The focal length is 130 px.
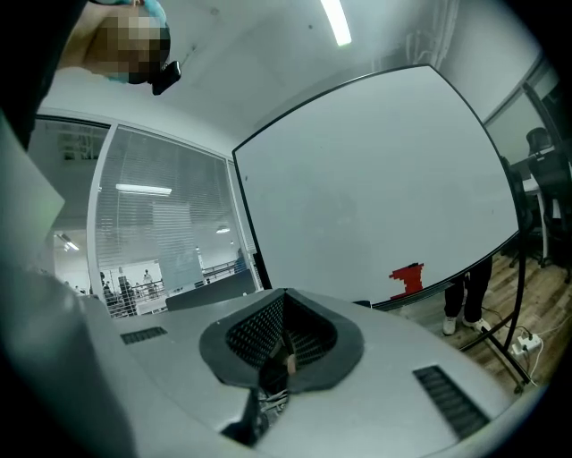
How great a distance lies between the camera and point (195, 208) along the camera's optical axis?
1.072 meters

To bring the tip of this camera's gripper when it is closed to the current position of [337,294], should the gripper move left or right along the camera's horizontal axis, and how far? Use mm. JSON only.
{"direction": "right", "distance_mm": 185}

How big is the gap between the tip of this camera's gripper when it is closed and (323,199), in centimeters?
38.1

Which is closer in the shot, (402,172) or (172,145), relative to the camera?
(402,172)

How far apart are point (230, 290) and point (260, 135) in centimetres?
120.5

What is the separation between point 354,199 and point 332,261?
8.36 inches

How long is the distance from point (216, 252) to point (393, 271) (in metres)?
1.255

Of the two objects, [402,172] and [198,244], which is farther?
[198,244]

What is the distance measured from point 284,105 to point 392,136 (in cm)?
218.2

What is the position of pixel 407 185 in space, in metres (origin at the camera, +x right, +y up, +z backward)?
(0.366, 0.124, -0.312)

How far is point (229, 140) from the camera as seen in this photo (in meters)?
1.495

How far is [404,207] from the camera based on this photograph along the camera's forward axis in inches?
12.67

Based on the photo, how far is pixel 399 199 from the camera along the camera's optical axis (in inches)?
12.86

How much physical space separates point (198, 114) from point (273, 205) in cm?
158.7

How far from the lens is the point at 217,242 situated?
3.872 feet

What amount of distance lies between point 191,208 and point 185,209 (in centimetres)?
5.8

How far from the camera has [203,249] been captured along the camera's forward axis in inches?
41.44

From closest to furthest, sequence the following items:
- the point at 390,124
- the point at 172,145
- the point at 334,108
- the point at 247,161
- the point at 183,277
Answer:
the point at 390,124, the point at 334,108, the point at 247,161, the point at 183,277, the point at 172,145

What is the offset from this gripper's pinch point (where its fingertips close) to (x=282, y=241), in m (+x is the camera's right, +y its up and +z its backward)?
(-0.003, 0.000, -0.397)

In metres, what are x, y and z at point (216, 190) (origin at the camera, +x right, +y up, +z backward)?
(-0.717, 0.386, -1.298)

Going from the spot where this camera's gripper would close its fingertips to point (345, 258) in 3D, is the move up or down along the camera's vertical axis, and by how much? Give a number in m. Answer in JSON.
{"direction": "down", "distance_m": 0.046}

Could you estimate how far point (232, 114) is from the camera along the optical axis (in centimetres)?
140.9

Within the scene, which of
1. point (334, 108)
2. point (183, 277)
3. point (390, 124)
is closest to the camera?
point (390, 124)

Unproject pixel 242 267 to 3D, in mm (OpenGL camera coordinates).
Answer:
(-433, -414, -1303)

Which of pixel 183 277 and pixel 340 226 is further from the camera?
pixel 183 277

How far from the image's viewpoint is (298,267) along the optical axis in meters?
0.479

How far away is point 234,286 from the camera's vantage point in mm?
1154
